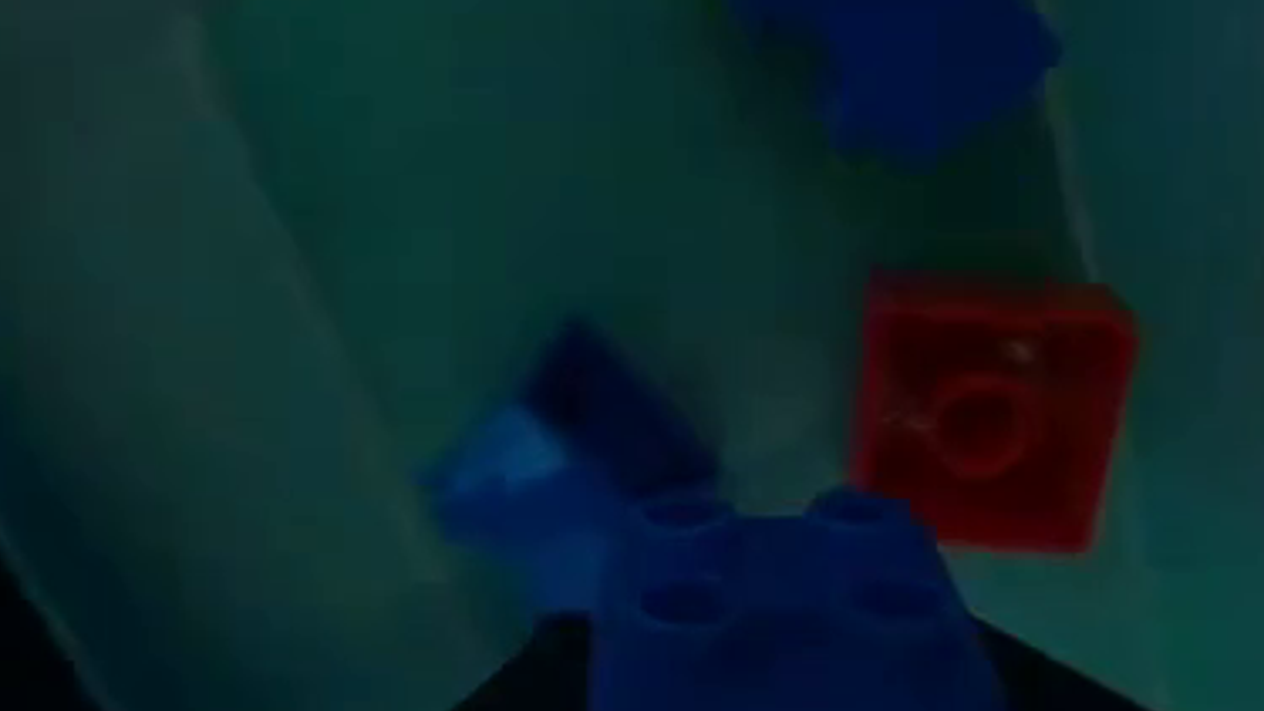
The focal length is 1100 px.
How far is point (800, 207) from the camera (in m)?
0.154
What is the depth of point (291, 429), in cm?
17.7
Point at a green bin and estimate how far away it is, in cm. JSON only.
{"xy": [267, 294], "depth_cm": 16.8}
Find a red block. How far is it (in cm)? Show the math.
Position in the image: (989, 409)
Edges: (857, 407), (1120, 422)
Span in pixels = sqrt((1120 - 857)^2 + (422 - 407)^2) = 263 px
True span: about 3.4 cm
Depth = focal length * true span / span in pixels = 1100 * 3.4 / 263 = 14.2 cm
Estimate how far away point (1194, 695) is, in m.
0.182
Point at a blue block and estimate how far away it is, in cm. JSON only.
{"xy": [800, 699], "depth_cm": 7.9}
